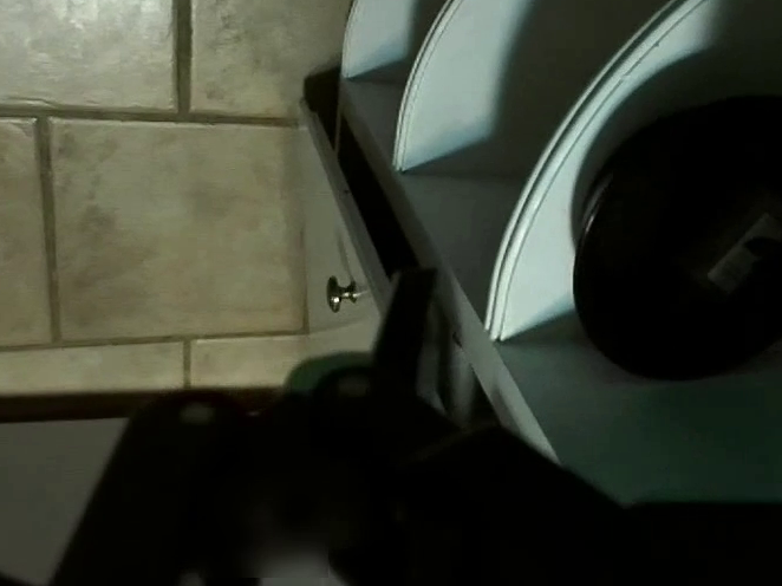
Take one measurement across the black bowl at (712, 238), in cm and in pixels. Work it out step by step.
True size: about 17.2 cm
Edge pixels: (698, 379), (731, 98)
Size in pixels = sqrt((731 - 698)^2 + (379 - 98)^2) = 283 px
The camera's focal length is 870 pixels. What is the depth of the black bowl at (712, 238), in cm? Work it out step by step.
Distance = focal length * true size / size in pixels = 870 * 17.2 / 283 = 52.9 cm
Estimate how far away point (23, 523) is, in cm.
94.2
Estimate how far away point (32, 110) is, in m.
0.953
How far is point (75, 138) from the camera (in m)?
0.980
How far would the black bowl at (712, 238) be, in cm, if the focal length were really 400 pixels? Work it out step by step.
Distance = focal length * true size / size in pixels = 400 * 17.2 / 283 = 24.3 cm
